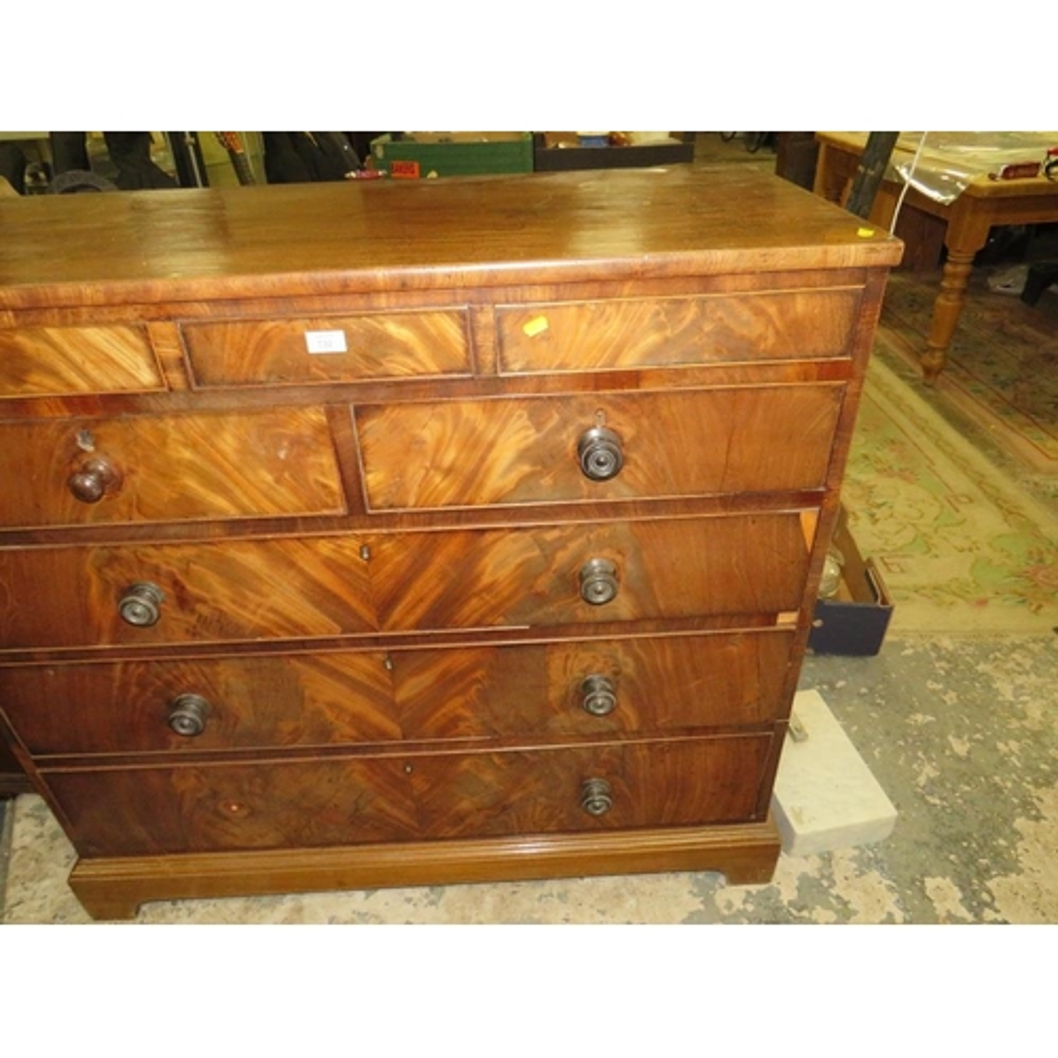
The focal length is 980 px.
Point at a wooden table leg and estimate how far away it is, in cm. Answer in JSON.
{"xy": [953, 286], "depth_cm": 293.8}
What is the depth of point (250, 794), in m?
1.592
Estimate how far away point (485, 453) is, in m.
1.325
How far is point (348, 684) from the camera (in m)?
1.491
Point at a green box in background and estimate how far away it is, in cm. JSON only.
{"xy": [451, 153], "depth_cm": 237.7}
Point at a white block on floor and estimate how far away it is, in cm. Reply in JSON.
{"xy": [826, 788], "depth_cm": 179.9}
